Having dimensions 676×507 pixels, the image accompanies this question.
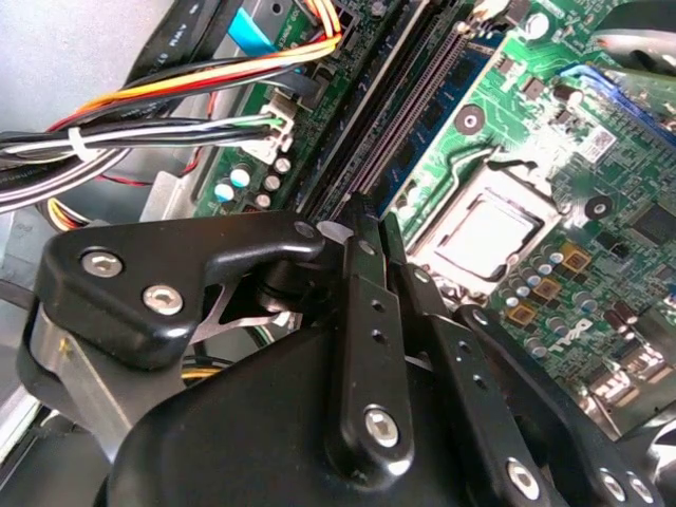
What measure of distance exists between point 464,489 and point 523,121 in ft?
0.47

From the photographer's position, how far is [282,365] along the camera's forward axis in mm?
77

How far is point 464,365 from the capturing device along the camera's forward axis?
89 millimetres

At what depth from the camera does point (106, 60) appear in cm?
16.8

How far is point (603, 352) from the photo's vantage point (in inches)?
9.09

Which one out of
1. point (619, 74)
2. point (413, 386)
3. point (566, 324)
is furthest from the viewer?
point (566, 324)

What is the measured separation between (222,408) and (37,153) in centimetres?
9.6

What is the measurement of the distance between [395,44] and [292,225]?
7.1cm

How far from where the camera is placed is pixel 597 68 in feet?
0.47

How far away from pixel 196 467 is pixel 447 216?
0.15 metres

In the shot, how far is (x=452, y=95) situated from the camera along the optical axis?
150 millimetres

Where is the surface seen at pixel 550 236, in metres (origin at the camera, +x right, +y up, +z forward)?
(0.098, 0.006, 0.190)

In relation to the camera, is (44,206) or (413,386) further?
(44,206)

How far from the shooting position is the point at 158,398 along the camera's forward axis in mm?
68

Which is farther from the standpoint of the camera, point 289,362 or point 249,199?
point 249,199

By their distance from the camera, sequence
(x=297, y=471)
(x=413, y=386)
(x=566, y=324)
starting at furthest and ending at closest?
(x=566, y=324)
(x=413, y=386)
(x=297, y=471)

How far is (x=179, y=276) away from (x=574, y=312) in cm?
20.6

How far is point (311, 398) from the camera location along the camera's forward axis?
7.4 cm

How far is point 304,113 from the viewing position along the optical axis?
0.524ft

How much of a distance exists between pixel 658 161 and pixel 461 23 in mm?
106

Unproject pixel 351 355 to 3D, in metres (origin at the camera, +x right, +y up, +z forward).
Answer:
(0.003, -0.019, 0.077)

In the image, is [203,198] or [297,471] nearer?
[297,471]

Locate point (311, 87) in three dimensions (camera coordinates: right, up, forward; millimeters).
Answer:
(-8, 51, 132)
